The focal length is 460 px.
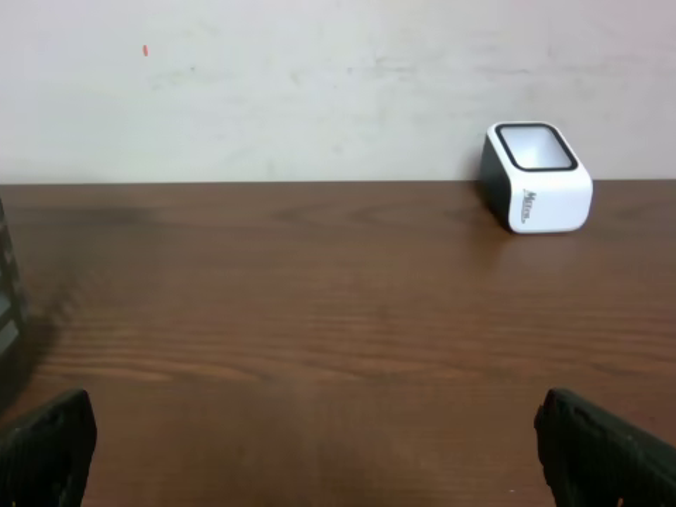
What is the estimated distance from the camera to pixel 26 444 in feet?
0.243

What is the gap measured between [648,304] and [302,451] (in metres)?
0.320

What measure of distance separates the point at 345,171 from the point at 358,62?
136 millimetres

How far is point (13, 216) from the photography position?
0.519 m

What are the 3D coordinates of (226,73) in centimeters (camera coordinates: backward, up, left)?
(-53.8, 21.4, 13.4)

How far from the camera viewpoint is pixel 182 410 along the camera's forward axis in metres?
0.293

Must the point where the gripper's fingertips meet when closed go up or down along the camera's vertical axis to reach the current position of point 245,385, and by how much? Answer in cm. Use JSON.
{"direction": "down", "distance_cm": 5.7}

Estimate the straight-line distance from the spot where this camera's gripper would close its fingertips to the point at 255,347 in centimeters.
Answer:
26.0

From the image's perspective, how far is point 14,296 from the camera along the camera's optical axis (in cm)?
27.9

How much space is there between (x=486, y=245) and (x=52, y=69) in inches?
21.21

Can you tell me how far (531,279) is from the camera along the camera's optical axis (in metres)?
0.427

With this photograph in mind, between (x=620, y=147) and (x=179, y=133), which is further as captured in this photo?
(x=620, y=147)

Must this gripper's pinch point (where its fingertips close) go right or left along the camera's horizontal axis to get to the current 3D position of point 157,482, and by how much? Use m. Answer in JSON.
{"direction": "left", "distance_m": 0.096}

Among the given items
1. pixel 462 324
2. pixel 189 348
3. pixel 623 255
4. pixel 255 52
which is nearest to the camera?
pixel 189 348

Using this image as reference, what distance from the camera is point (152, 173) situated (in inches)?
23.59

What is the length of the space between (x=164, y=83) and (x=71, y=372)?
1.205 feet

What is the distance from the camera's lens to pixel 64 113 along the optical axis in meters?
0.553

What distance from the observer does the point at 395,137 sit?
23.18 inches

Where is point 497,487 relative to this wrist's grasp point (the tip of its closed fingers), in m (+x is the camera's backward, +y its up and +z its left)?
(-0.162, -0.096, -0.095)

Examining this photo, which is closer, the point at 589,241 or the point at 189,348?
the point at 189,348

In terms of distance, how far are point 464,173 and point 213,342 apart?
41.7 centimetres

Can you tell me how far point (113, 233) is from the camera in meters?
0.487

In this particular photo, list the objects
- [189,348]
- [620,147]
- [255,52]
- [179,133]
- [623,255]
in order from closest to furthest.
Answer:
[189,348] → [623,255] → [255,52] → [179,133] → [620,147]

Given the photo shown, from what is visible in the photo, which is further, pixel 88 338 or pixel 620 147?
pixel 620 147

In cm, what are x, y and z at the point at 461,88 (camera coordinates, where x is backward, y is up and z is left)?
(-56.0, 20.0, -14.8)

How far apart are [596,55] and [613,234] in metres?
0.217

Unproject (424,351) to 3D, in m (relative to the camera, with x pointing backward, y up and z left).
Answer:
(-0.346, -0.073, -0.064)
